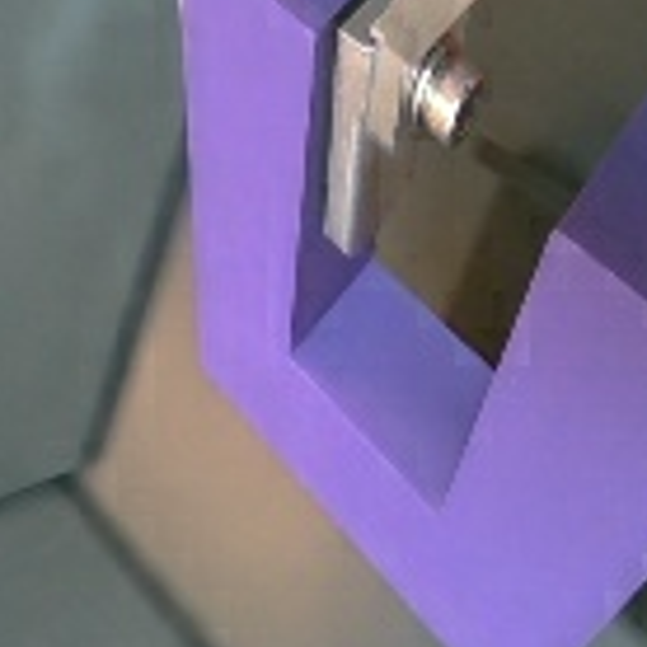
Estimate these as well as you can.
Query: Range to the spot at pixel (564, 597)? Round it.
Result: 13 centimetres
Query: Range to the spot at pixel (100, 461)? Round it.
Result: 40 centimetres
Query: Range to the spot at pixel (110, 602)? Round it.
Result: 38 centimetres
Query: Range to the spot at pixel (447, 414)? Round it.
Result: 15 centimetres
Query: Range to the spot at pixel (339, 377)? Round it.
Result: 15 centimetres
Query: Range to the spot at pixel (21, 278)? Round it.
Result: 36 centimetres
